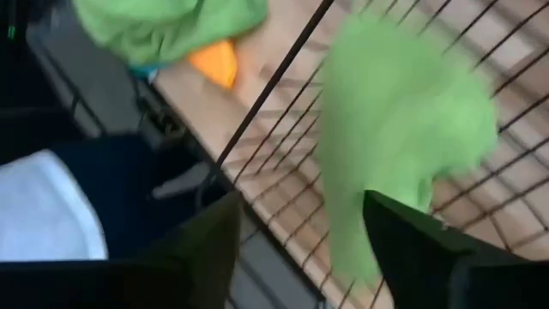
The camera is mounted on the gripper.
How far is the green towel at <151, 30> from where the picture was taken? Roughly is fine.
305 mm.

Which way should I jog the tool to line it up with the green towel at <151, 30>, left or right?
Left.

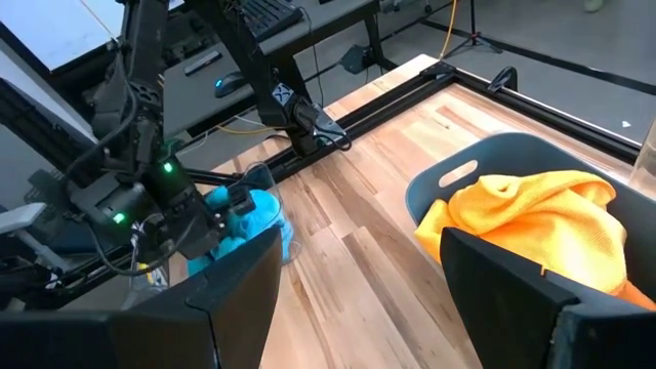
How far is the orange towel at <538, 214> from where the picture was taken? Roughly is fine.
340 mm.

Which way should I jog the tool to line it up with the blue towel at <247, 226>, left or right?
Left.

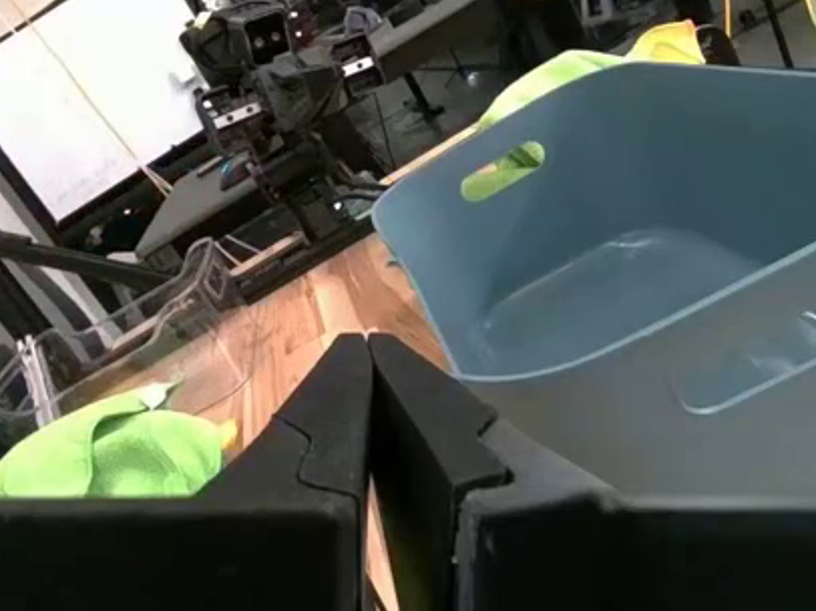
How far is the green towel at <123, 449> from where the picture was taken? Roughly is fine.
433 mm.

Which way should I jog the tool to line it up with the green towel at <123, 449>, left or right?
Left.

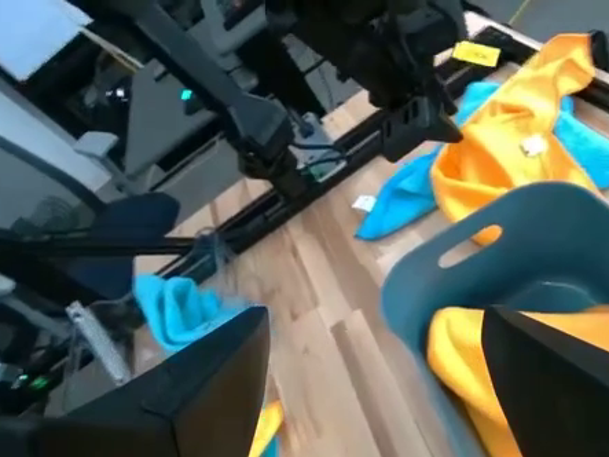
How far is the orange towel at <510, 153> from where the picture was taken? Roughly is fine.
494 mm.

Which way should I jog the tool to line it up with the orange towel at <510, 153>, left or right?
Right.

